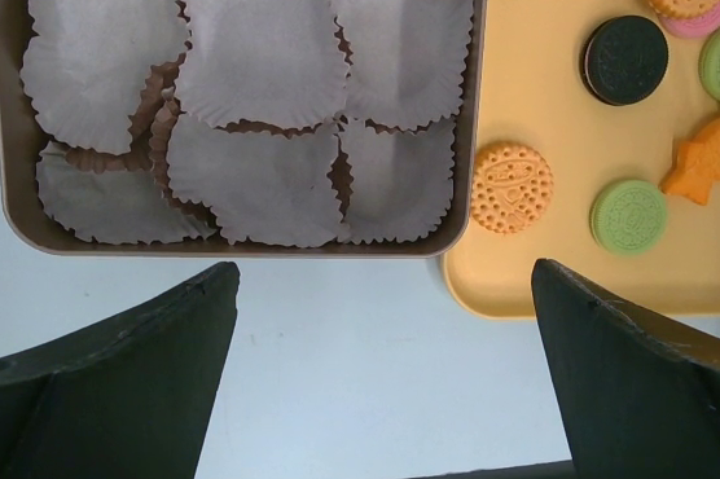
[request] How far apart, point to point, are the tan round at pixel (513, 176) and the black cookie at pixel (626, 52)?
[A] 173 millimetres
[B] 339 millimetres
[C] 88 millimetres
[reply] C
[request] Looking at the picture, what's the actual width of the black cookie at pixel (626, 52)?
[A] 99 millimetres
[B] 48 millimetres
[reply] B
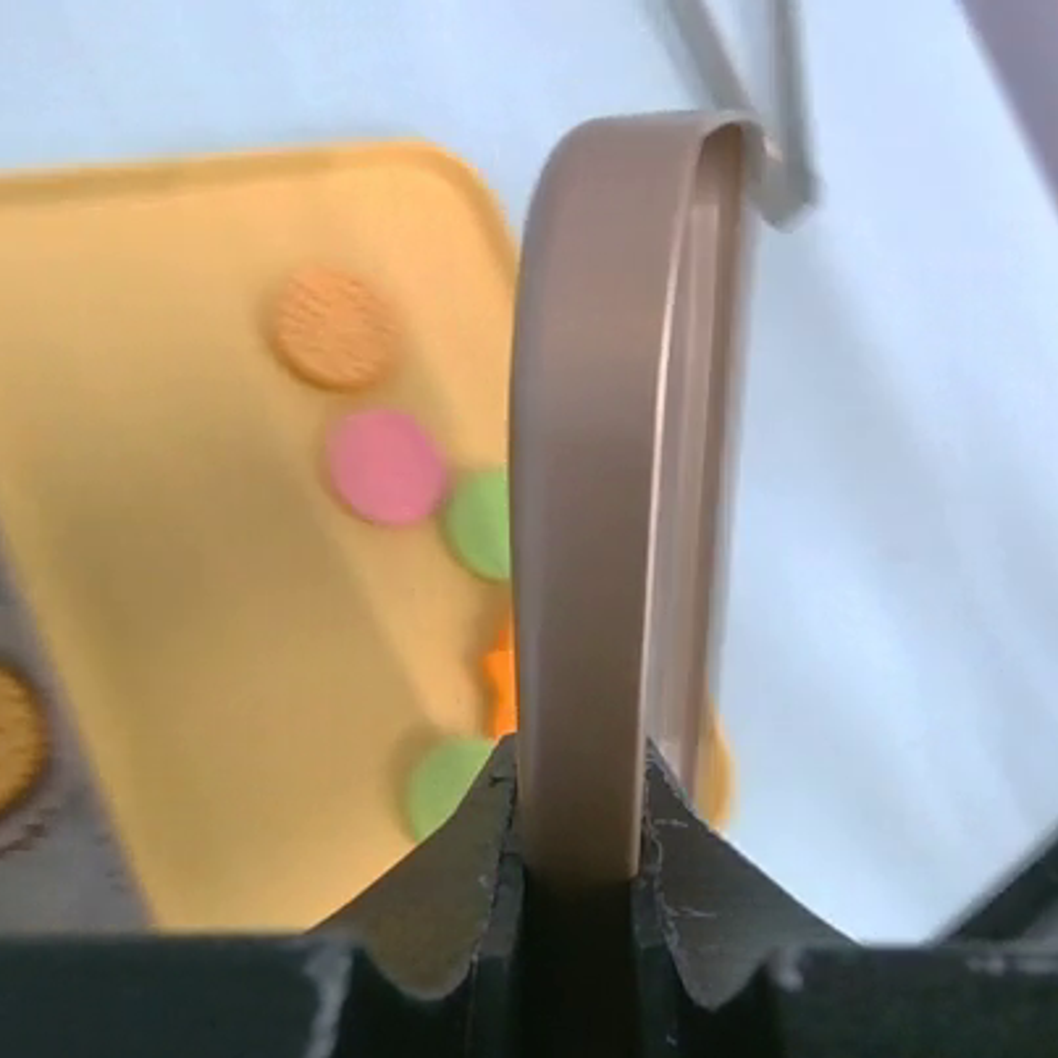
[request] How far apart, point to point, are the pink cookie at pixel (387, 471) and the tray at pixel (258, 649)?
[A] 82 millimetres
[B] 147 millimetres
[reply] A
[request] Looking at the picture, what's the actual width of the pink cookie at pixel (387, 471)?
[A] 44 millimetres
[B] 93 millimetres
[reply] A
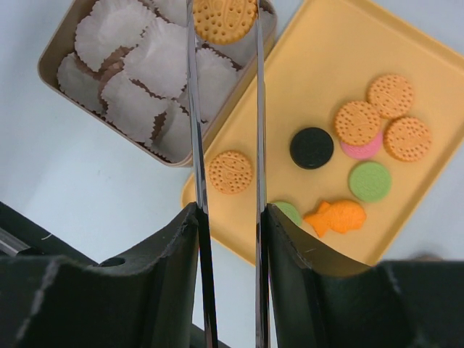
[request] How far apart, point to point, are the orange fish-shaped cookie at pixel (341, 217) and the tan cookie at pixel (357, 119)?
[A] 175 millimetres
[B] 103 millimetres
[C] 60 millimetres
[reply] B
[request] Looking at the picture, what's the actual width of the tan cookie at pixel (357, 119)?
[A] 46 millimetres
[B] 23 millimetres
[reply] A
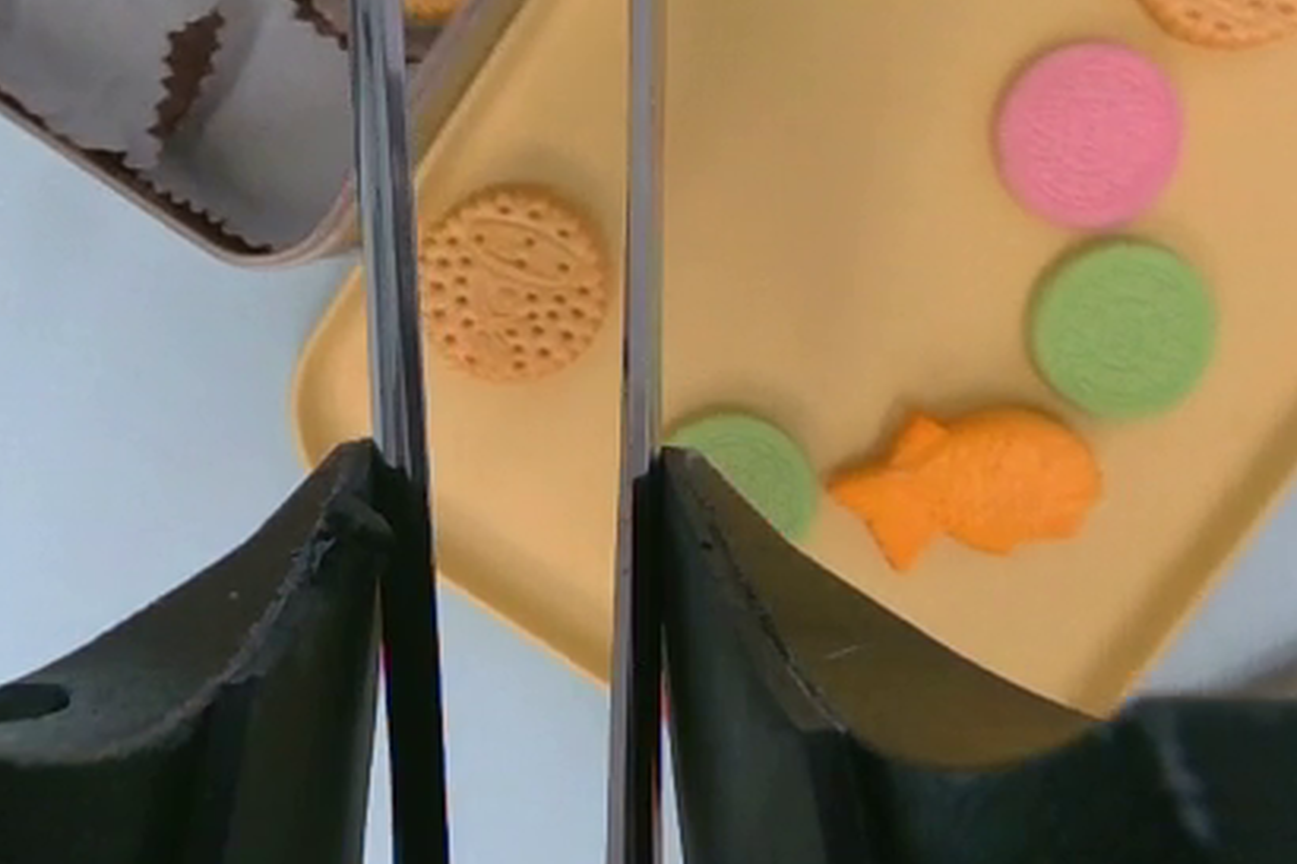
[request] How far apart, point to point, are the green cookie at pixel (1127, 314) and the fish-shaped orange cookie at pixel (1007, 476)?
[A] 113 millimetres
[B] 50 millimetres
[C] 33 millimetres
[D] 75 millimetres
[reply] B
